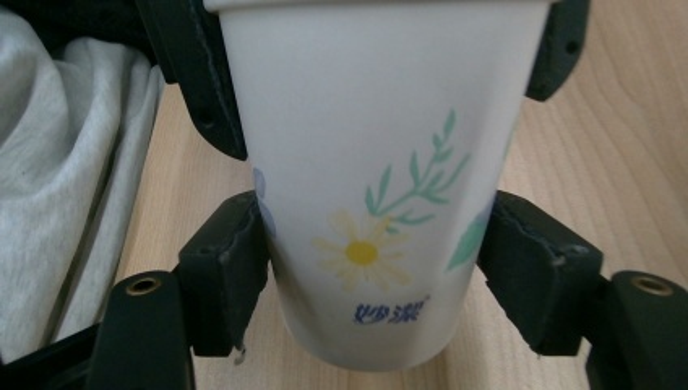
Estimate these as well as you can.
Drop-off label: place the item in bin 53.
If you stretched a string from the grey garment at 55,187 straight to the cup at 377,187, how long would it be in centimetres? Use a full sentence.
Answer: The actual distance between the grey garment at 55,187 and the cup at 377,187 is close to 19cm.
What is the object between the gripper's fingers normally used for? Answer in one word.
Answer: Drinking
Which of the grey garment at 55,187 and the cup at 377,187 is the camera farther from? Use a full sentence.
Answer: Comparing the cup at 377,187 and the grey garment at 55,187, the more distant object is the grey garment.
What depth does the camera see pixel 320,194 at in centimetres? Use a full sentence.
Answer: In camera coordinates, pixel 320,194 has a depth of 6cm.
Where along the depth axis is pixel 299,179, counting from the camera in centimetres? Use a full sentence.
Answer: Pixel 299,179 sits 6cm from the camera.
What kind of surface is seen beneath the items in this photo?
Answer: It is a light brown surface with a wood grain.
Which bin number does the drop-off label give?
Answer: The label gives bin 53.
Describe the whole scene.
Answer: A black gripper has its fingers on either side of a white cup decorated with a yellow flower, green leaves and blue printed characters. Light grey fabric lies on the left, and pale wood-grain shows behind and below the cup.
